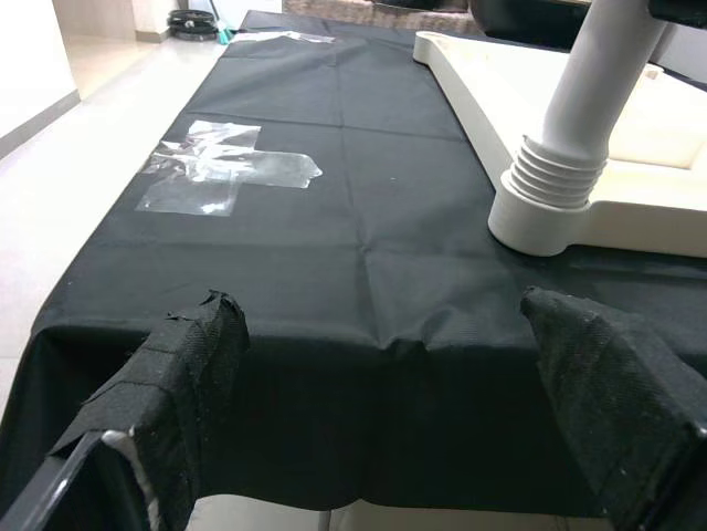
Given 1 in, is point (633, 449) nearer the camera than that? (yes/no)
no
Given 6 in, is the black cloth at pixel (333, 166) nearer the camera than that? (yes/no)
no
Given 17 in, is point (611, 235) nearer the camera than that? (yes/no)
yes
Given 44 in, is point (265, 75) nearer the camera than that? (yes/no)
yes
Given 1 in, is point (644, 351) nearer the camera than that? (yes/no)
no
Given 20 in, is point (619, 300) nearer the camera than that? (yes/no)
yes
